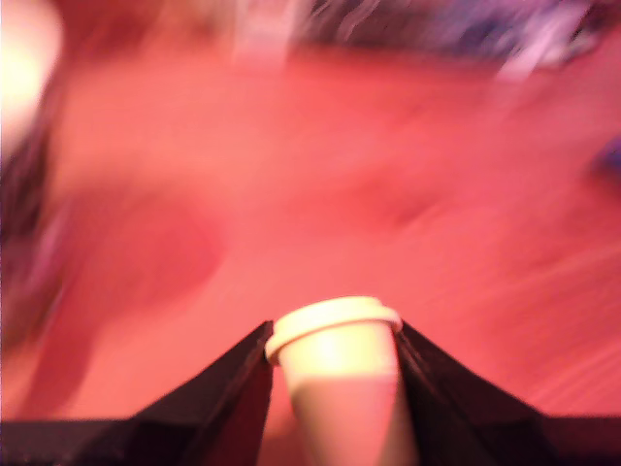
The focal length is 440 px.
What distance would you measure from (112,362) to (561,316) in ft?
0.63

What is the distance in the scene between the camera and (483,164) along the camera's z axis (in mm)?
279

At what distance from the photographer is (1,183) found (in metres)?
0.10

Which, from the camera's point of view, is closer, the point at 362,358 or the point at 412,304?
the point at 362,358

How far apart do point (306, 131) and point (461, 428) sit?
0.21 m

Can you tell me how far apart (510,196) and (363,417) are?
0.21 meters

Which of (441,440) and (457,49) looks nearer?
(441,440)

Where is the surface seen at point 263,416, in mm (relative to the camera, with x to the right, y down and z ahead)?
(-13, 46, 113)

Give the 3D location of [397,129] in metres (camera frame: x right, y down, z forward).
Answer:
(0.054, -0.070, 0.284)

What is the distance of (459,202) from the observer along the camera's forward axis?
0.25 m

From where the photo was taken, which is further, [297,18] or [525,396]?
[297,18]

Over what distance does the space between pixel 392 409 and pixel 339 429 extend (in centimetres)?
1.3

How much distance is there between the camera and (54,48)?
255 millimetres

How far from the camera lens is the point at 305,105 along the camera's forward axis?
0.911 ft

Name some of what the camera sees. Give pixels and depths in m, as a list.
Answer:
- cream-beige coffee capsule (340, 364): 0.098 m

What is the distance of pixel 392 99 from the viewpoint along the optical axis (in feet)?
1.02

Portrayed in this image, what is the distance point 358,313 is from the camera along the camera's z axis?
0.338 feet

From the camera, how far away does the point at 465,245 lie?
0.22 m
